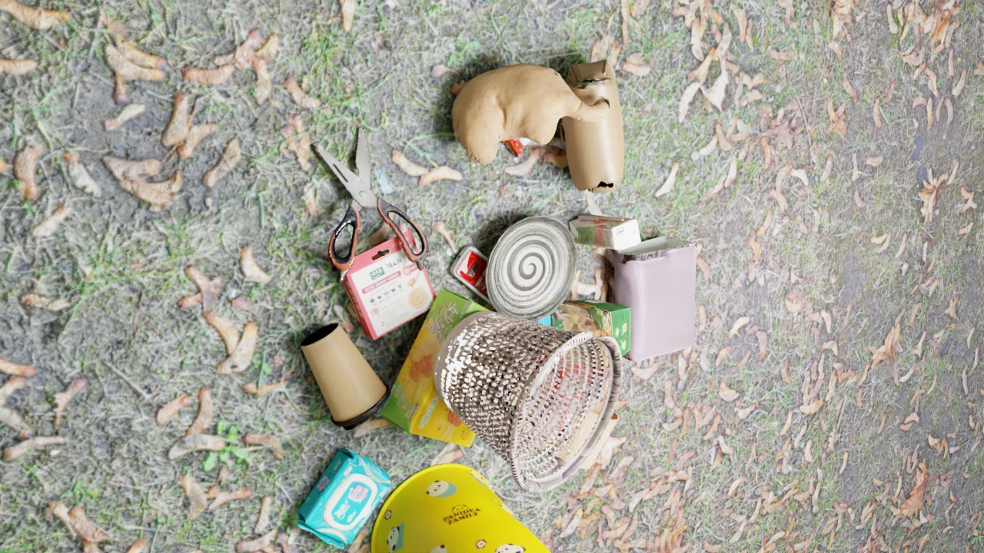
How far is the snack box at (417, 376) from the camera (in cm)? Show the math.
Endpoints: (479, 304), (418, 435)
Physical span ≈ 21.9 cm
Span in pixels = sqrt((479 - 418)^2 + (435 - 304)^2) = 145 px
Focal length ≈ 710 px
Distance = focal length * physical span / span in pixels = 710 * 21.9 / 145 = 107.2 cm
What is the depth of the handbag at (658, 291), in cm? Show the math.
Endpoints: (652, 238), (652, 357)
Physical span ≈ 21.2 cm
Span in pixels = 357 - 238 = 119 px
Distance = focal length * physical span / span in pixels = 710 * 21.2 / 119 = 126.5 cm
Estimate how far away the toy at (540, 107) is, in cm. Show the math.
Endpoints: (464, 148), (608, 101)
Physical span ≈ 21.6 cm
Span in pixels = sqrt((608 - 464)^2 + (148 - 101)^2) = 151 px
Distance = focal length * physical span / span in pixels = 710 * 21.6 / 151 = 101.6 cm
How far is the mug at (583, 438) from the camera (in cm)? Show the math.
Endpoints: (614, 406), (562, 470)
Physical span ≈ 14.3 cm
Span in pixels = sqrt((614 - 562)^2 + (470 - 406)^2) = 82 px
Distance = focal length * physical span / span in pixels = 710 * 14.3 / 82 = 123.8 cm
